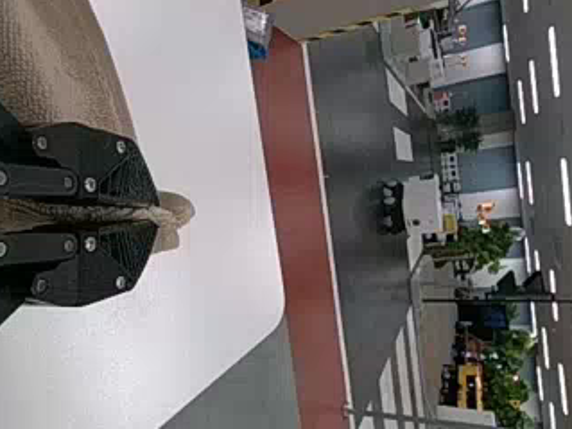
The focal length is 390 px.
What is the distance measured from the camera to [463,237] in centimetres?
827.9

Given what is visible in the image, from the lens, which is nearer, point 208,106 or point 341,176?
point 208,106

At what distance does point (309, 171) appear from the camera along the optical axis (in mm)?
2843

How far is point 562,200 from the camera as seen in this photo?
7.549 metres

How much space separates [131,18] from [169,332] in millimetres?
264

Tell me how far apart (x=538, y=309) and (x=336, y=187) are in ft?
35.243

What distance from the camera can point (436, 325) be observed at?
320.17 inches

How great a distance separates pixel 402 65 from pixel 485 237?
390.7 cm

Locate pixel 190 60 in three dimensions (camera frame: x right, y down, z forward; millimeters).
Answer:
(-94, -153, 385)

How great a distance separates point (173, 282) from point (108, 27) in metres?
0.211

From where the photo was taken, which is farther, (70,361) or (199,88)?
(199,88)

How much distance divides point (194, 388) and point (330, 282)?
109.18 inches

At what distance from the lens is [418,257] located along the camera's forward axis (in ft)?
24.307

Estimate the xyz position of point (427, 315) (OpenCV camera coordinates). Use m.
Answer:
(2.671, 1.895, 7.318)

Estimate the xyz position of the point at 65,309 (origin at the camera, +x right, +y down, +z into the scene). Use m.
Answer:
(-0.138, 0.059, 0.243)

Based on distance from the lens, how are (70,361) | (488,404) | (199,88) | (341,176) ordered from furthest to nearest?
(488,404)
(341,176)
(199,88)
(70,361)

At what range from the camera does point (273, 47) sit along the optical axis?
247.5 centimetres

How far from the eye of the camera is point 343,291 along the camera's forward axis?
3.311 m

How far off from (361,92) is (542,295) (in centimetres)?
385.3

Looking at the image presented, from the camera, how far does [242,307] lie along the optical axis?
41.6 centimetres

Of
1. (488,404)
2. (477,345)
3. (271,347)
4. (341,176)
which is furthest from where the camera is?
(477,345)

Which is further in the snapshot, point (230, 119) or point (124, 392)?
point (230, 119)

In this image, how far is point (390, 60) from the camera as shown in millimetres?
6371
